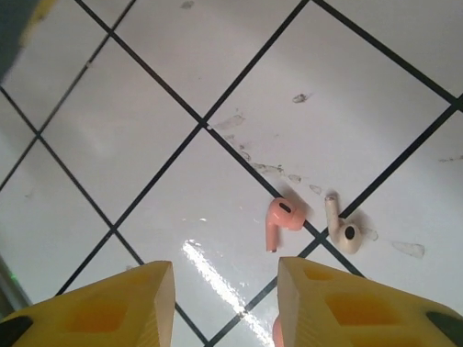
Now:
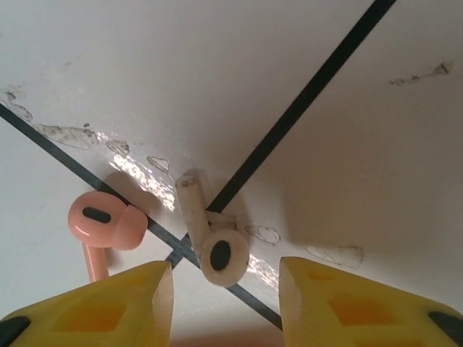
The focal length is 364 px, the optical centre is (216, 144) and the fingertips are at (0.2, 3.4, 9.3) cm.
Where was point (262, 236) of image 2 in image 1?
[367, 234]
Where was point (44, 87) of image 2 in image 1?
[261, 145]
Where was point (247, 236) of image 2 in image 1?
[359, 233]
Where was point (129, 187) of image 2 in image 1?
[296, 200]
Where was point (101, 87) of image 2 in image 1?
[291, 148]
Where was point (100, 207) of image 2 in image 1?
[286, 204]
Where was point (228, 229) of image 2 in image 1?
[352, 224]
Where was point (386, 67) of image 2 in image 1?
[437, 153]
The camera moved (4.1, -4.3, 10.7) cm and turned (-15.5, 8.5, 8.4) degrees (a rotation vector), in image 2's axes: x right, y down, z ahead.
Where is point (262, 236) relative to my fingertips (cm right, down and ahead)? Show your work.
Match in image 1: (367, 234)
Lens distortion: small
Without the rotation = (367, 234) rotated by (15.5, -8.5, -8.4) degrees = (308, 115)
Disparity in y = 115 − 236 = -121 px
Pixels from centre = 115 − 144 = -29 px
Depth = (focal length × move down − pixels from centre × move ahead) ÷ disparity = (364 × (-4.3) − (-29) × 10.7) ÷ (-121) = (-1565.2 − (-310.3)) ÷ (-121) = -1254.9 ÷ (-121) = 10.4 cm
Right of the camera = (x − centre x) × depth ÷ focal length = (262 − 216) × 10.4 ÷ 364 = 1.3 cm
Down from the camera = (y − centre y) × depth ÷ focal length = (236 − 144) × 10.4 ÷ 364 = 2.6 cm
Offset = (right, down, depth) − fingertips = (1.3, 2.6, 10.4) − (0.2, 3.4, 9.3) = (1.1, -0.8, 1.1) cm
Between the fingers? maybe
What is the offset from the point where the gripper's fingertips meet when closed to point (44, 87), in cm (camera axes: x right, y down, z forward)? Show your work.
Match in image 1: (261, 145)
Lens distortion: small
Without the rotation = (261, 145) rotated by (15.5, -8.5, -8.4) degrees = (200, 42)
Disparity in x = 200 − 44 = 156 px
Pixels from centre = 200 − 216 = -16 px
Depth = (focal length × move right − pixels from centre × move ahead) ÷ disparity = (364 × 4.1 − (-16) × 10.7) ÷ 156 = (1492.4 − (-171.2)) ÷ 156 = 1663.6 ÷ 156 = 10.7 cm
Right of the camera = (x − centre x) × depth ÷ focal length = (44 − 216) × 10.7 ÷ 364 = -5.1 cm
Down from the camera = (y − centre y) × depth ÷ focal length = (87 − 144) × 10.7 ÷ 364 = -1.7 cm
Offset = (right, down, depth) − fingertips = (-5.1, -1.7, 10.7) − (0.2, 3.4, 9.3) = (-5.3, -5.1, 1.4) cm
Between the fingers? no
